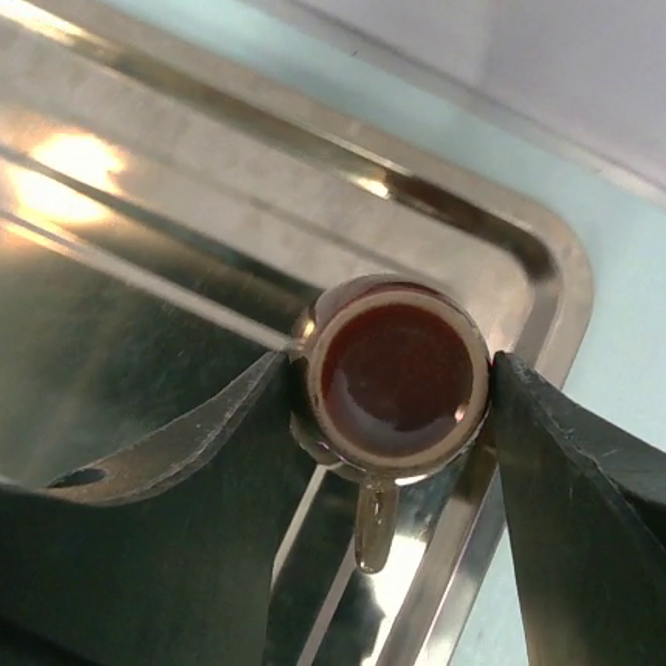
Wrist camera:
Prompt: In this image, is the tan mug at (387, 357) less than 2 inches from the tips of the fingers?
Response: yes

